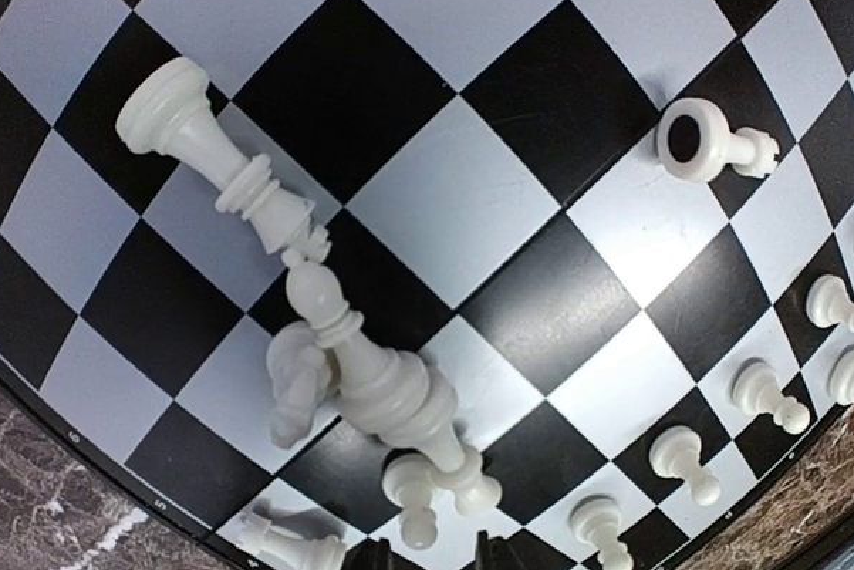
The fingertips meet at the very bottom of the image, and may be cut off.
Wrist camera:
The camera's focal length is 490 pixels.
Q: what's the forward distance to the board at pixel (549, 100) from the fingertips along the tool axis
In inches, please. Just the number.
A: 1.4
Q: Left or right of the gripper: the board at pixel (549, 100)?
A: right
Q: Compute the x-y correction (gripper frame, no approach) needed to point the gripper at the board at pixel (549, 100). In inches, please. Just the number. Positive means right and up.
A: (0.9, 3.4)
